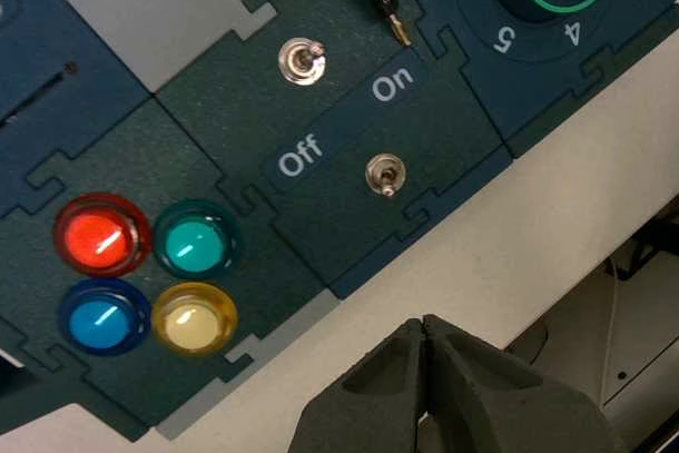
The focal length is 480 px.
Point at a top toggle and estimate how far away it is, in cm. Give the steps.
Location: (301, 61)
Endpoints: (278, 62), (325, 62)
Span in pixels = 325 − 278 = 47 px
Actual span ≈ 1.7 cm
Distance = focal length × actual span / span in pixels = 480 × 1.7 / 47 = 17.4 cm
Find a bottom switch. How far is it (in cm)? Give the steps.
Location: (385, 175)
Endpoints: (386, 154), (386, 196)
Span in pixels = 196 − 154 = 42 px
Actual span ≈ 1.7 cm
Distance = focal length × actual span / span in pixels = 480 × 1.7 / 42 = 19.4 cm
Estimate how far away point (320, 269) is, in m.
0.207
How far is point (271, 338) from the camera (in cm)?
21.2
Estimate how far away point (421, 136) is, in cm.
20.1
